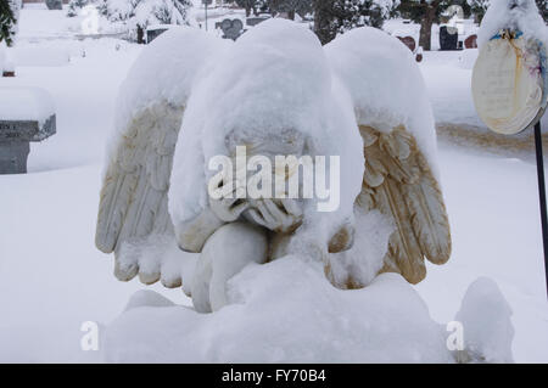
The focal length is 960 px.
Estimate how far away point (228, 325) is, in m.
1.590
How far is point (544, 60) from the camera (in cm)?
248.3
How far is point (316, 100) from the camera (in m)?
1.714
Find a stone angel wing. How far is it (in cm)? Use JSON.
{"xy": [149, 156], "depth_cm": 202.9}
